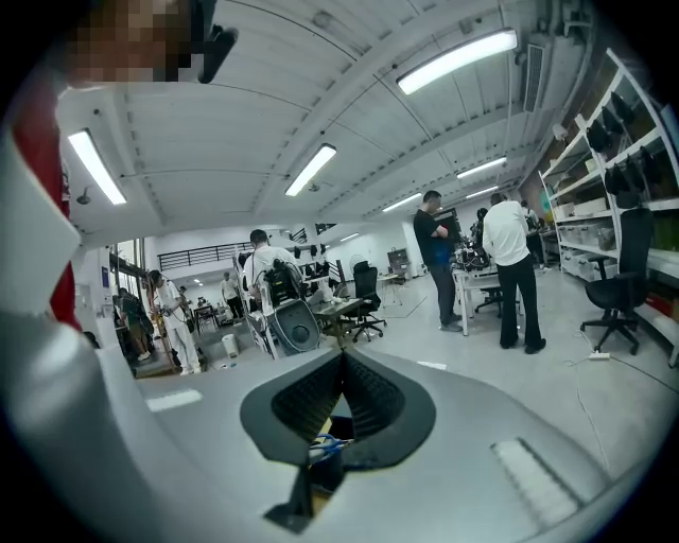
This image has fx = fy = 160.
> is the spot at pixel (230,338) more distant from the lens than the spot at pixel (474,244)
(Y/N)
Y
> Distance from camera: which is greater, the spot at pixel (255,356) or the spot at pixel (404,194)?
The spot at pixel (404,194)
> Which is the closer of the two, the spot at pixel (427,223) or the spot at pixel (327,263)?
The spot at pixel (427,223)
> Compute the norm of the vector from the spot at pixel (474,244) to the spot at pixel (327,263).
2.83 m
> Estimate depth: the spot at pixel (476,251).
1.34 m
